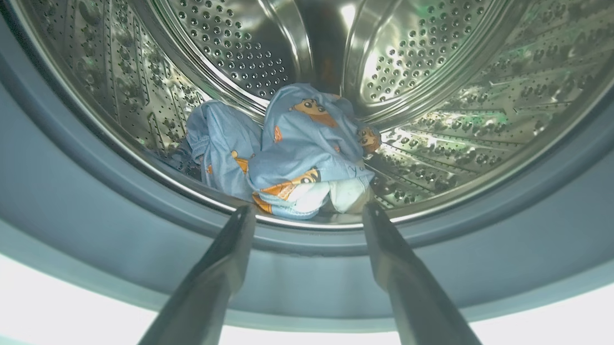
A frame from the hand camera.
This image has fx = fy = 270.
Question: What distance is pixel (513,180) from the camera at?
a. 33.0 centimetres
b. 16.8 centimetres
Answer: b.

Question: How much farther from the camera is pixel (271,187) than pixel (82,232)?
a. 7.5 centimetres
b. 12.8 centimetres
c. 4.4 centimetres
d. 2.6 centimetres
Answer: a.

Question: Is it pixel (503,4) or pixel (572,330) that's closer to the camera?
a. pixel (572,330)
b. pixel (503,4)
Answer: a.

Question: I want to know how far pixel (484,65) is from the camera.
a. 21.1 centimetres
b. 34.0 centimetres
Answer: b.

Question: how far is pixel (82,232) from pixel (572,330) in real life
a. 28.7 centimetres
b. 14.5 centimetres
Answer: a.

